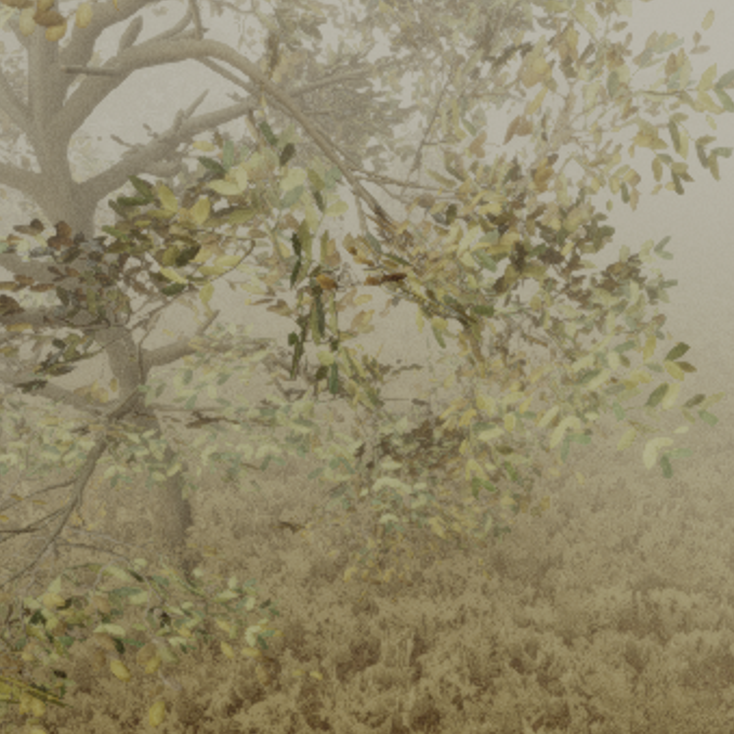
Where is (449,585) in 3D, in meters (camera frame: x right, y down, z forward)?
(1.05, 2.77, 8.38)

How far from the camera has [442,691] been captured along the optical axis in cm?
677

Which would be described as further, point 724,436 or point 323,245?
point 724,436

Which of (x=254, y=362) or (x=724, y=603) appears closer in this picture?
(x=254, y=362)

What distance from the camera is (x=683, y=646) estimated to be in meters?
6.58

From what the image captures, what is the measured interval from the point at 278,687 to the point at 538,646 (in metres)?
2.79

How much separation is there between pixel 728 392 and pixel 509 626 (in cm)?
821

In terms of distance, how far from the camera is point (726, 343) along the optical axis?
1496 centimetres

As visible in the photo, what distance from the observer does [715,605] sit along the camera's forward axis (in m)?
7.21

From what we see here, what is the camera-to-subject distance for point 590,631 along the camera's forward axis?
708 cm

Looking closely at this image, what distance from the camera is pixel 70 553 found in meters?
8.84

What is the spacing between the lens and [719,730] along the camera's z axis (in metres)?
5.79

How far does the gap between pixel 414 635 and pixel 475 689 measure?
5.13 feet

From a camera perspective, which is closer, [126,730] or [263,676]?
[263,676]

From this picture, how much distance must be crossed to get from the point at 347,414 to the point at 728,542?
6.49 metres

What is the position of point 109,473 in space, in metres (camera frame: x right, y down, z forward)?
(-2.02, 0.89, 5.87)

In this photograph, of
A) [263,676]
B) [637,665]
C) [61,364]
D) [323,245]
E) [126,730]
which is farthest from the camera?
[637,665]

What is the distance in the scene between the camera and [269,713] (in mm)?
6785

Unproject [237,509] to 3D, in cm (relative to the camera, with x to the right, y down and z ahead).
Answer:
(-184, 215, 1039)

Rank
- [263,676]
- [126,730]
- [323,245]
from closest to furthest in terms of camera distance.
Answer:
1. [323,245]
2. [263,676]
3. [126,730]

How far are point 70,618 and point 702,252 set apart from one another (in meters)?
23.2

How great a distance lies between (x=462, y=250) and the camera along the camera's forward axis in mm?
3458

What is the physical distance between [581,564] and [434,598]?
1.80 m
